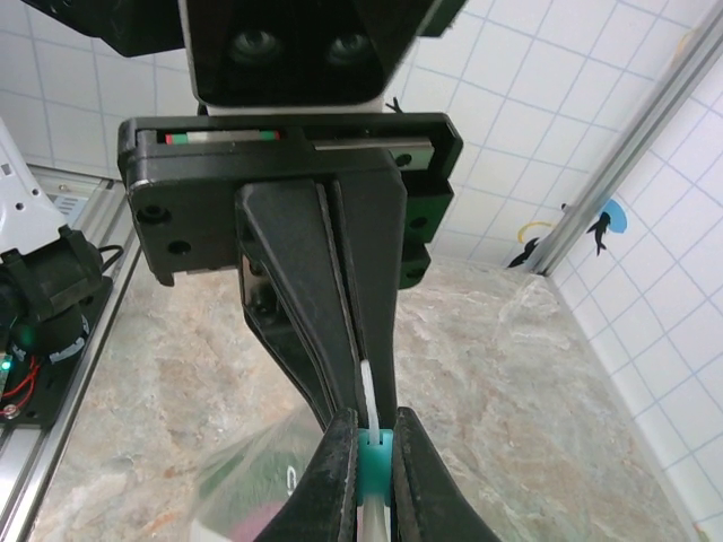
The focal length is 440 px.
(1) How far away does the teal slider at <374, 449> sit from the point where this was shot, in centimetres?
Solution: In camera coordinates, the teal slider at <374, 449> has a depth of 9.0 centimetres.
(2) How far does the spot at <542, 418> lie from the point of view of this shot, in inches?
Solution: The depth of the spot at <542, 418> is 23.8 inches.
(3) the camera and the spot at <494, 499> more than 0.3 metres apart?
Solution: Yes
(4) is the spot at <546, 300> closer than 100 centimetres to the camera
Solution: Yes
